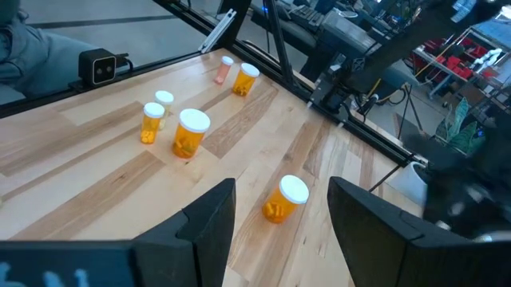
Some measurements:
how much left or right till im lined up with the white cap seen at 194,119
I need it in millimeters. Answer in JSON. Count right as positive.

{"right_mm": -104}

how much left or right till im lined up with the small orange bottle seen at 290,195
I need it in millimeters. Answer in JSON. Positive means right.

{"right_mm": 32}

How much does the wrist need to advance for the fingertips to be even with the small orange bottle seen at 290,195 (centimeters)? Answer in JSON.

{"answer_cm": 21.0}

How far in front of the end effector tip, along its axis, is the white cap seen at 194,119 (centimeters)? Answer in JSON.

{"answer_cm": 26.3}

